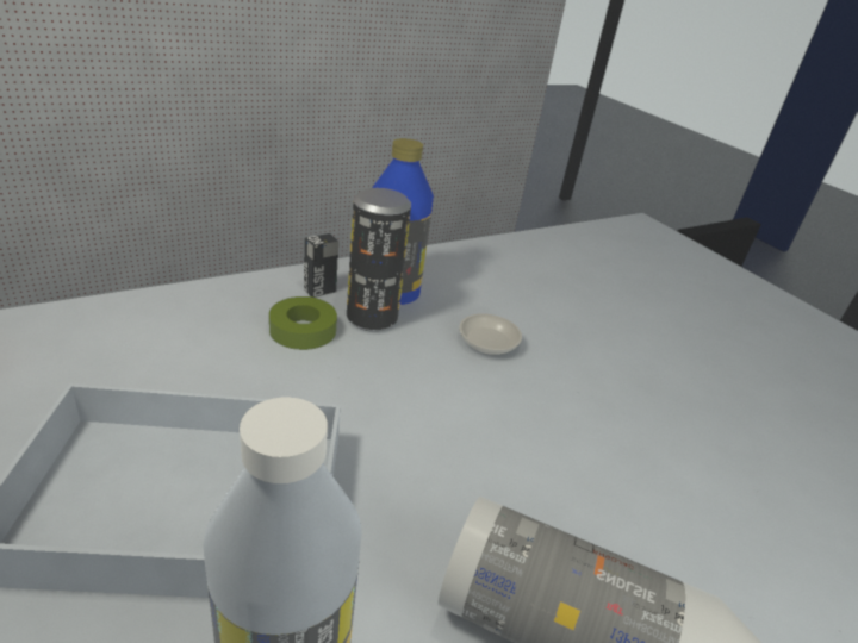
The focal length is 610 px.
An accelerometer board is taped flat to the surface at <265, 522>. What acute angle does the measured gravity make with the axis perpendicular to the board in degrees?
65 deg
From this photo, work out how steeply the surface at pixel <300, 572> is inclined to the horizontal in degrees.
65 deg
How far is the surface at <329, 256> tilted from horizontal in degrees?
90 deg
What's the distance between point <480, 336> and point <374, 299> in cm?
11.7 cm
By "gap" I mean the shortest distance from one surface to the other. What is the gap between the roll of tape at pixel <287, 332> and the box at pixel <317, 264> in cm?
2.7 cm
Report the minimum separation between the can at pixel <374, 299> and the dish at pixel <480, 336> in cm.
6.3 cm
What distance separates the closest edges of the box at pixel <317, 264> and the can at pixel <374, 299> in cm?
3.5 cm
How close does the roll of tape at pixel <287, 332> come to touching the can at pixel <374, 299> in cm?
1.4 cm
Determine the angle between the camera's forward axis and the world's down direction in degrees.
57 deg
